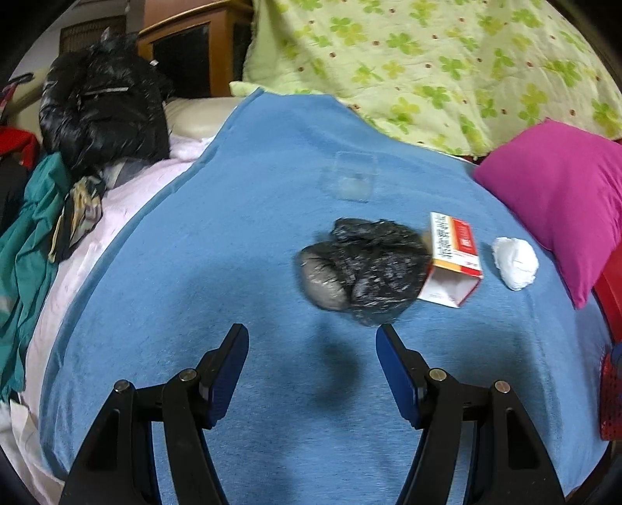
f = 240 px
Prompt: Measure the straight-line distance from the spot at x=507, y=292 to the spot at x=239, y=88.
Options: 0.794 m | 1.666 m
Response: 0.794 m

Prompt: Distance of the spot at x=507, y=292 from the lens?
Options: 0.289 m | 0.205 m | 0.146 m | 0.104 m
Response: 0.205 m

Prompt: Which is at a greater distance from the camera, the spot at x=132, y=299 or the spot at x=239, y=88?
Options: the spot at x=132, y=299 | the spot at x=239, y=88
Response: the spot at x=239, y=88

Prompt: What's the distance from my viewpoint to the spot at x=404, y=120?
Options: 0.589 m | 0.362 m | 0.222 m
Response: 0.589 m

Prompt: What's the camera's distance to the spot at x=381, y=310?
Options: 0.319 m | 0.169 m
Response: 0.169 m

